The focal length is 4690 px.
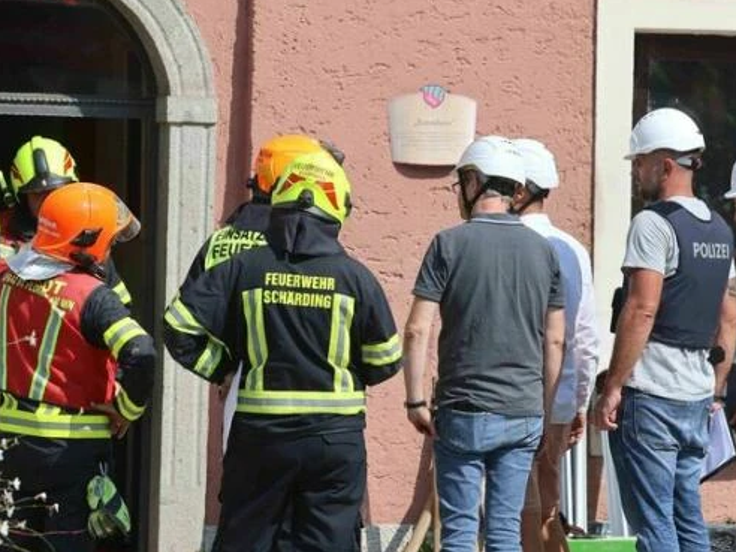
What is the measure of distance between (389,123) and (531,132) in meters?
0.71

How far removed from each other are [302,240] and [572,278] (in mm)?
2306

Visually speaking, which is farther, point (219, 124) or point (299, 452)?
point (219, 124)

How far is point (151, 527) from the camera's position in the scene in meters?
20.4

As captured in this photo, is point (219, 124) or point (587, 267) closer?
point (587, 267)

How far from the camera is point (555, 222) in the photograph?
20.9 metres

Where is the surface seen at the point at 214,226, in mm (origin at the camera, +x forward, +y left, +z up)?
(20214, 661, 213)

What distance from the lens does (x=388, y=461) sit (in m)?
20.7

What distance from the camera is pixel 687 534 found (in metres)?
16.8

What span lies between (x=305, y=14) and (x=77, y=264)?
5.45m

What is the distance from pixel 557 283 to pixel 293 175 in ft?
5.85

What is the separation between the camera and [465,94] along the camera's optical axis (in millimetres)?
20697

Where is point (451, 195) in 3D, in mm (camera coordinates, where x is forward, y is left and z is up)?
(20741, -367, 357)

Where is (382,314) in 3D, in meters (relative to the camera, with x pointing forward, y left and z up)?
(14.89, -0.05, -0.12)

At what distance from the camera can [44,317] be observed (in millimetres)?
14904

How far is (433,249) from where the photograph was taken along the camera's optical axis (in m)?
16.2

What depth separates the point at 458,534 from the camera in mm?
15860

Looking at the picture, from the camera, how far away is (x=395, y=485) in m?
20.7

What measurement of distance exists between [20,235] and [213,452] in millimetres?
3059

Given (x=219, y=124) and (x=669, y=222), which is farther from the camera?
(x=219, y=124)

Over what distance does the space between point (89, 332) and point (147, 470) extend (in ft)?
18.8
